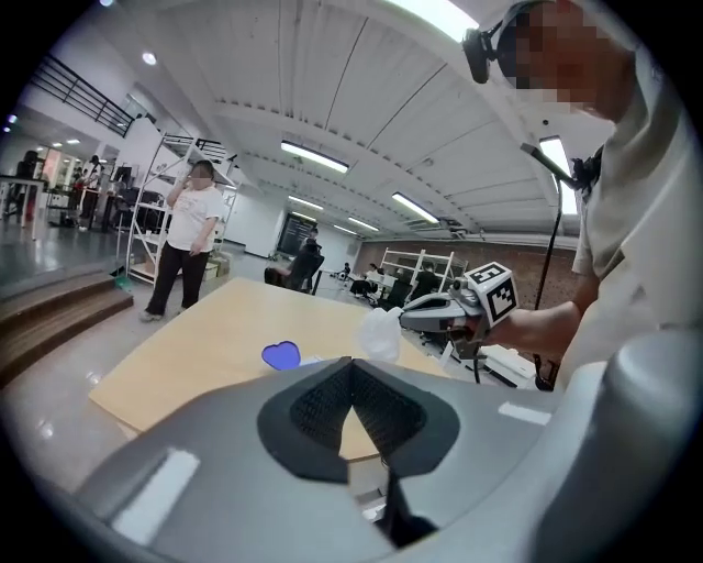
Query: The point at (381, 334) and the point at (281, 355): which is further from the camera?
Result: point at (281, 355)
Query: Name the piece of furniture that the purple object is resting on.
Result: a light wooden table
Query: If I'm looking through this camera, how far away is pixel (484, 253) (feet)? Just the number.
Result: 10.6
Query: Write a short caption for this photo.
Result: A person uses a hand-held gripper over a table in a large workspace while someone in a white T-shirt stands nearby.
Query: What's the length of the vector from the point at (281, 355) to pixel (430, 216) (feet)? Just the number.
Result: 12.4
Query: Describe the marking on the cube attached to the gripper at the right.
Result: black-and-white square marker patterns
